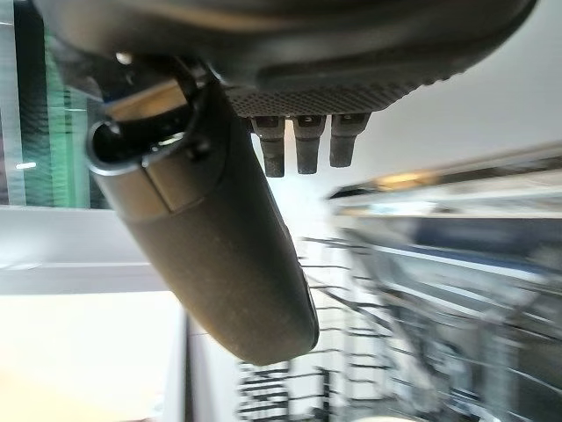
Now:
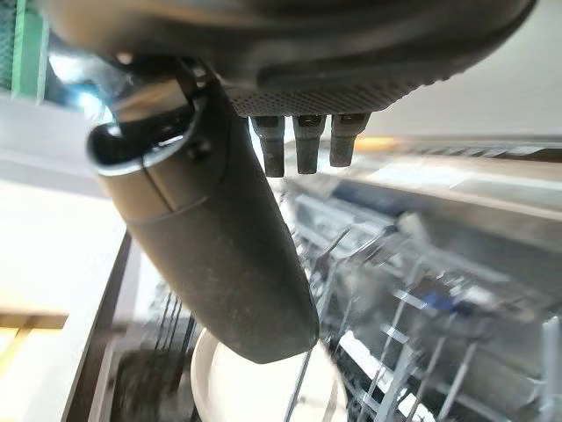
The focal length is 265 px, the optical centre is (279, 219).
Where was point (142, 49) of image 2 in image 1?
on the gripper
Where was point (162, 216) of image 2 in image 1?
on the gripper
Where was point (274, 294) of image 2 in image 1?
on the gripper
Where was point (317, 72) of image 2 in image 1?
on the gripper
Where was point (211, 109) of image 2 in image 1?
on the gripper
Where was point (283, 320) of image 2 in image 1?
on the gripper
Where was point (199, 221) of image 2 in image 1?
on the gripper
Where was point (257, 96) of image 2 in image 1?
on the gripper
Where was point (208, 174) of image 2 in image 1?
on the gripper
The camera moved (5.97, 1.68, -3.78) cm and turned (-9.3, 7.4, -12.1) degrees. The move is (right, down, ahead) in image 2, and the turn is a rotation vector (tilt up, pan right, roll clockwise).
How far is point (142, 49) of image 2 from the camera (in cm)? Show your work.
Match in image 1: it moves with the camera, so can't triangulate
Depth by eye ≈ 4.4 cm
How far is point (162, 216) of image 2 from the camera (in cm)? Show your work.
Match in image 1: it moves with the camera, so can't triangulate
Depth by eye ≈ 5.6 cm
